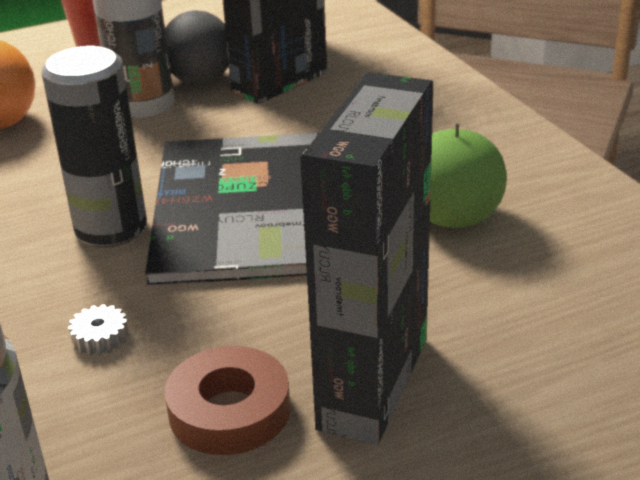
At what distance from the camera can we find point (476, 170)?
701 mm

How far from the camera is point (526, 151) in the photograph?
83.0cm

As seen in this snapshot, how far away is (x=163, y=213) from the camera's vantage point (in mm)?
755

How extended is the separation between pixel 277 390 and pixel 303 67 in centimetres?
43.3

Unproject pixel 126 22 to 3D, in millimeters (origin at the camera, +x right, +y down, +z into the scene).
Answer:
(-160, -180, 856)

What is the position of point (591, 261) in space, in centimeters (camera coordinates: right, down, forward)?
(18.4, 1.5, 70.2)

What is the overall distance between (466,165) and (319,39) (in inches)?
11.46

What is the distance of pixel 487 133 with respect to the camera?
85.7 centimetres

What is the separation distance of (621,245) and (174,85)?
443 millimetres

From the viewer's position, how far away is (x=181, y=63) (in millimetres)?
918

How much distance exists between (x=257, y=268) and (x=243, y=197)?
89 millimetres

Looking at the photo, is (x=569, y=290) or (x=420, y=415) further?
(x=569, y=290)

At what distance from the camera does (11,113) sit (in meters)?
0.868

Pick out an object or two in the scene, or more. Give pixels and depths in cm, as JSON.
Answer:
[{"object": "can", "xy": [95, 145], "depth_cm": 68.9}, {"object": "book", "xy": [229, 210], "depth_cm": 75.5}]

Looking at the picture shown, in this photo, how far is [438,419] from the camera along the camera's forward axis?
1.912 feet

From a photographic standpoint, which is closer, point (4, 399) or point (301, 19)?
point (4, 399)

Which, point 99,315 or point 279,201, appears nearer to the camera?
point 99,315

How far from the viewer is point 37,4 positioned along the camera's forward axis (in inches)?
93.42
